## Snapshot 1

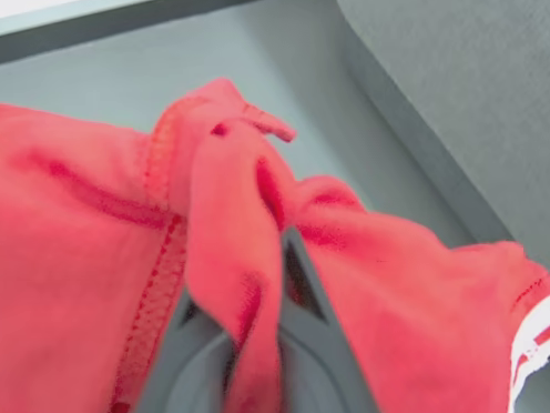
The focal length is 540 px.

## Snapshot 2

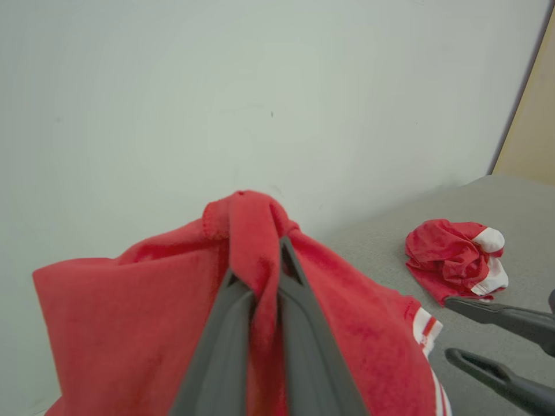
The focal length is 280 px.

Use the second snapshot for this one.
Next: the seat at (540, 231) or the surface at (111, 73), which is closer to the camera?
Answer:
surface at (111, 73)
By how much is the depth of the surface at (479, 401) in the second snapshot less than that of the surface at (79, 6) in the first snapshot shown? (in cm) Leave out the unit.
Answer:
14.0
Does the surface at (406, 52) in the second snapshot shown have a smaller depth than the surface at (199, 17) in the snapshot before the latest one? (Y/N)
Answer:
N
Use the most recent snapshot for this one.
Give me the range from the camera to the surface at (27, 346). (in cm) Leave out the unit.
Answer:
43.2
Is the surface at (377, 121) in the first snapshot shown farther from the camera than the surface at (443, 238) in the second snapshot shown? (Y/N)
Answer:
Y
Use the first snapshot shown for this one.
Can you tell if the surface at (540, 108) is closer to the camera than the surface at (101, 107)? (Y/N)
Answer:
Y
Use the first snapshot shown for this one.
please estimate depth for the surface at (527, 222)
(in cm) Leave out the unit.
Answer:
43.5
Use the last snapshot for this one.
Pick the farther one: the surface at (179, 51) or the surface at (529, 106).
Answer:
surface at (529, 106)
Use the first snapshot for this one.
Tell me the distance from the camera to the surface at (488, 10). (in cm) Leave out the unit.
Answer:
39.8
